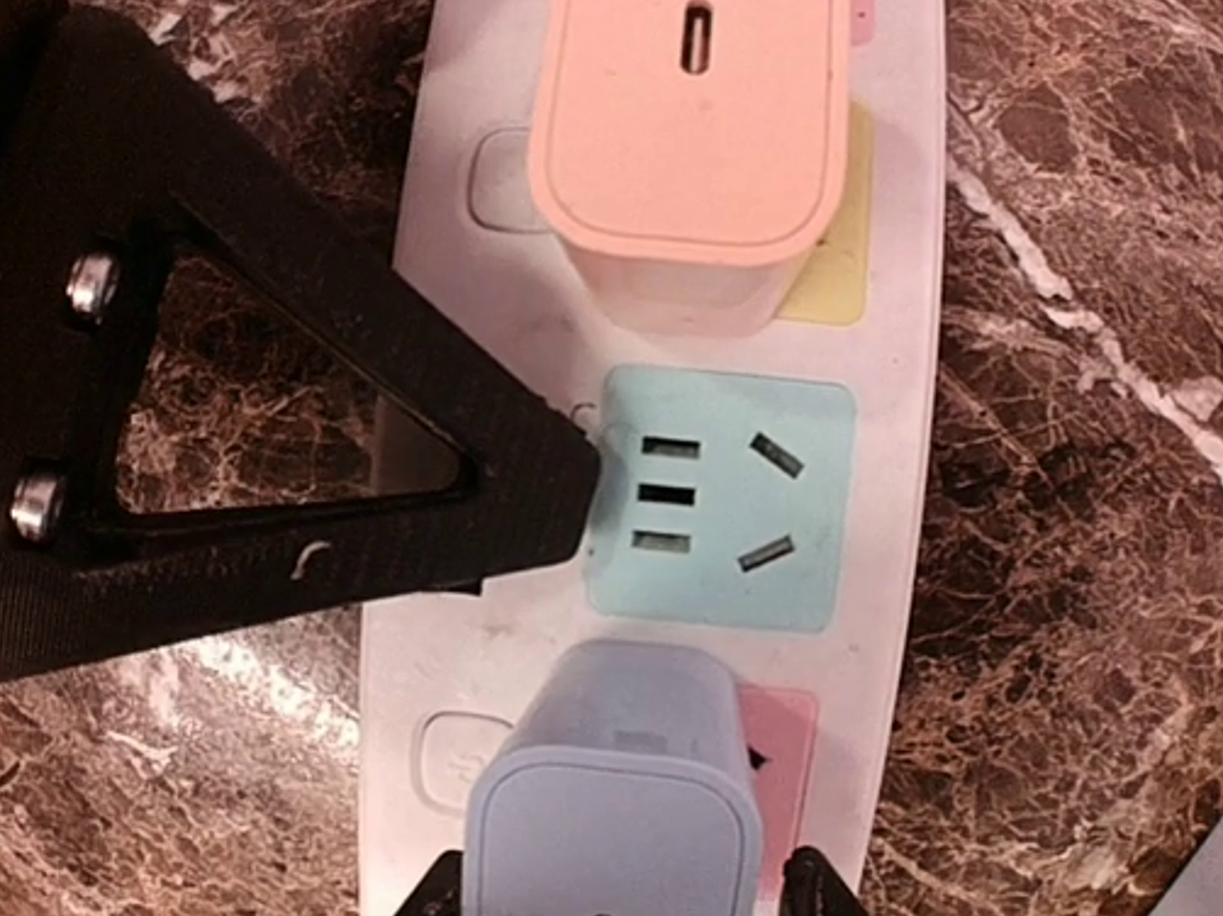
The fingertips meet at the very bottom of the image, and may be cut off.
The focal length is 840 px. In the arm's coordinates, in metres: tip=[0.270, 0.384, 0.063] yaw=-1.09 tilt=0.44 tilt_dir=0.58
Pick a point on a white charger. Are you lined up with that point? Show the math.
White charger: pixel (612, 841)
Going straight down, the gripper lands at: (629, 888)
Gap right in the image: about -0.001 m
Gap up in the image: about 0.017 m
Image right, in the arm's axes = (cos(yaw), sin(yaw)) = (cos(-1.09), sin(-1.09)) = (0.462, -0.887)
Image up, in the arm's axes = (-sin(yaw), cos(yaw)) = (0.887, 0.462)
Move = gap right * image right + gap up * image up = -0.001 * (0.462, -0.887) + 0.017 * (0.887, 0.462) = (0.015, 0.009) m
New position = tip + move = (0.270, 0.384) + (0.015, 0.009) = (0.285, 0.393) m
Distance to move = sqrt(0.015^2 + 0.009^2) = 0.017 m
Lined up (within 0.02 m)? 0.017 < 0.02, so yes
